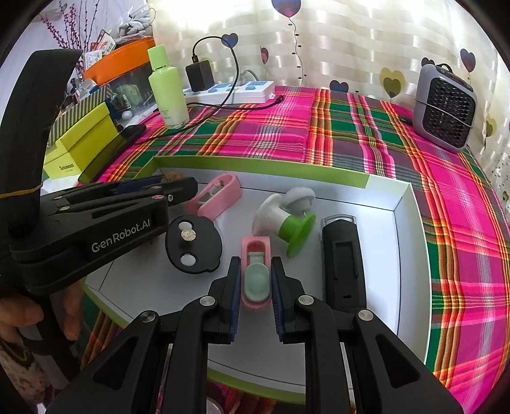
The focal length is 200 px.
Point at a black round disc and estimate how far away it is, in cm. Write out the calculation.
Position in the image: (193, 244)
Edge pixels: (164, 244), (222, 244)
Size in pixels = 222 - 164 = 58 px
True size ≈ 4.0 cm
Distance = focal length * true size / size in pixels = 200 * 4.0 / 58 = 13.8 cm
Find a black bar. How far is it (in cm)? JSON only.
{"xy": [343, 261], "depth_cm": 10.4}
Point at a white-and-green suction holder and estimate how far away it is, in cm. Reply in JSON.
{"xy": [287, 220], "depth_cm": 12.1}
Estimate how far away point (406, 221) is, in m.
0.12
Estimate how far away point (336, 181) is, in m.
0.14
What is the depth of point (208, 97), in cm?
32.6
